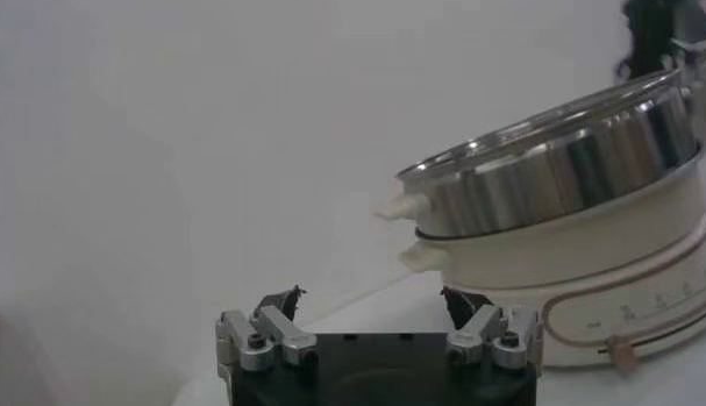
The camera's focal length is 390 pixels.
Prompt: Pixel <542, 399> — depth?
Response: 0.307 meters.

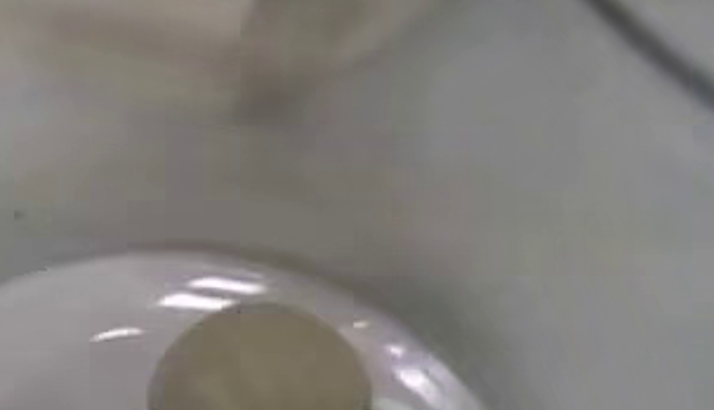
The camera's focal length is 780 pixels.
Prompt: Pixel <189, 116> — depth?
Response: 0.380 meters.

